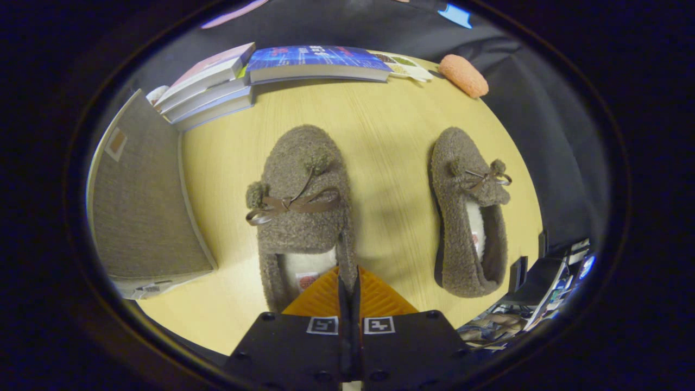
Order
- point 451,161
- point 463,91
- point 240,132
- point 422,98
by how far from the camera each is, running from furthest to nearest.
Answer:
point 463,91 > point 422,98 > point 240,132 > point 451,161

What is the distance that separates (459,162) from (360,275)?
160 mm

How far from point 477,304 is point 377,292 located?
0.207 metres

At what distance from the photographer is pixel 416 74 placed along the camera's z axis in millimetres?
293

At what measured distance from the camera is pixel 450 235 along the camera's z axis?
0.155 meters

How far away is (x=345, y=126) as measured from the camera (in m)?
0.224

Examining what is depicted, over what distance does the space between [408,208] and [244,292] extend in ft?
0.705

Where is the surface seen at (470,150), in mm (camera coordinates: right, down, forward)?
(144, -72, 172)

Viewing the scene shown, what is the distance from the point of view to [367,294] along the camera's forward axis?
0.330 feet

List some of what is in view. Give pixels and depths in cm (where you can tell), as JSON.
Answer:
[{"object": "grey box", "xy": [144, 212]}, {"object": "books", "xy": [217, 87]}, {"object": "pale tabletop", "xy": [380, 130], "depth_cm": 23.1}]

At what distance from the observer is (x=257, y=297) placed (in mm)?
142

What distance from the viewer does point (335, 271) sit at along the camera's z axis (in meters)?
0.130

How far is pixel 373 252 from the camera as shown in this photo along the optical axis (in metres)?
0.178

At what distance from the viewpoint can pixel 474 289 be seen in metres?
0.113

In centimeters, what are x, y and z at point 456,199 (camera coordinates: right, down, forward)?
(10.4, -0.4, 15.7)

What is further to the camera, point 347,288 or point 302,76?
point 302,76

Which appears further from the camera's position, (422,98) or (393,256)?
(422,98)

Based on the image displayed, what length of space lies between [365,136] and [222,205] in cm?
20.5
